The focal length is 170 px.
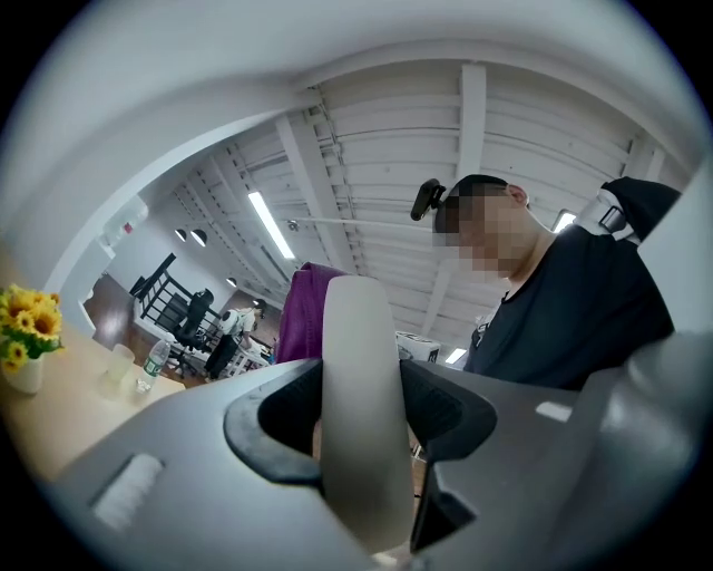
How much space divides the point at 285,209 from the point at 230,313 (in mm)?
1909

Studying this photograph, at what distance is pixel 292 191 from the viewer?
2.252 m

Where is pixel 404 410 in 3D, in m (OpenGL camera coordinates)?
(0.025, -0.073, -0.079)

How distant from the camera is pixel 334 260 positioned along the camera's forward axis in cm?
263.4

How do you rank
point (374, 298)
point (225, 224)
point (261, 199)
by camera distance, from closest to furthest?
point (374, 298)
point (261, 199)
point (225, 224)

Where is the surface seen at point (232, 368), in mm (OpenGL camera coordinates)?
(-2570, -1763, -2692)

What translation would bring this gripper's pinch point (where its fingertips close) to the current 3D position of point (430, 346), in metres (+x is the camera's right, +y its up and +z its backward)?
(0.088, -0.035, -0.100)

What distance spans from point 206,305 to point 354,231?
240.3cm

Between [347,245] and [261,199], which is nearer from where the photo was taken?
[261,199]

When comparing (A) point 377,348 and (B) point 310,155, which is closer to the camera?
(A) point 377,348

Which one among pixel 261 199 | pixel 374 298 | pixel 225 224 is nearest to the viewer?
pixel 374 298

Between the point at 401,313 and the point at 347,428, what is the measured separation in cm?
387.4

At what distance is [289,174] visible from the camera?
2.034m

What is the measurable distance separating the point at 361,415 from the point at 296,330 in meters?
0.074

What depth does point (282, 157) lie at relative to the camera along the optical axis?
6.051 feet

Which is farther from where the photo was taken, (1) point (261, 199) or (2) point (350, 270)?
(2) point (350, 270)

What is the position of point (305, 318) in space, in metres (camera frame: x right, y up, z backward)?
(-0.041, -0.028, -0.123)

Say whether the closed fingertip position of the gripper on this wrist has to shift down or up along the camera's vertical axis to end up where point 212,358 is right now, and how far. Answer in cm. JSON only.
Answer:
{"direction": "down", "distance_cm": 117.4}

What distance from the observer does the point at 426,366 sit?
0.081 meters

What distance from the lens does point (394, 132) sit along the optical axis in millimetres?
1231

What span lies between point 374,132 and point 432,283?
2204 mm

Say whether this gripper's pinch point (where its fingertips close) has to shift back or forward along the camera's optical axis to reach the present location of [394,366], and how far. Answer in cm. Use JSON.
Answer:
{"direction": "back", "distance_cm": 1.9}

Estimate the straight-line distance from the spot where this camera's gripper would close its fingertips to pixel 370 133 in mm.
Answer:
1914

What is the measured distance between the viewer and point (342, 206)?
2158mm

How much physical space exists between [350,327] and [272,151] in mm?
2743

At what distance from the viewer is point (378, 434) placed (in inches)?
2.69

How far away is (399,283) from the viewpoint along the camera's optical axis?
2.945 metres
